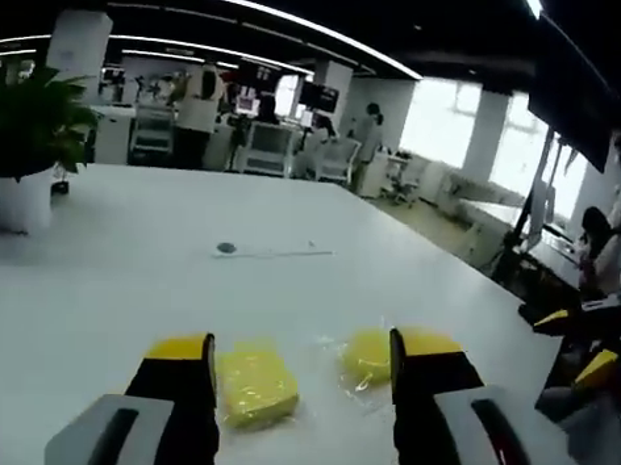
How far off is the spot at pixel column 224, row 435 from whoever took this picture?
Somewhere near 21.8 centimeters.
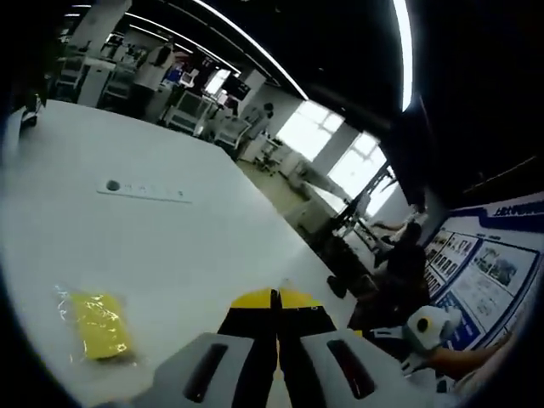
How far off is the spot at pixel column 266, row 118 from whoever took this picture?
Somewhere near 331.9 centimeters.
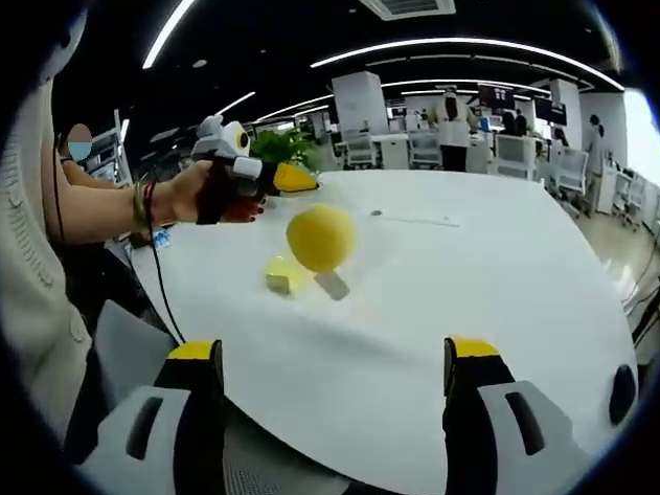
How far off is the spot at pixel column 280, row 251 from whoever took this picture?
Somewhere near 57.1 centimeters.
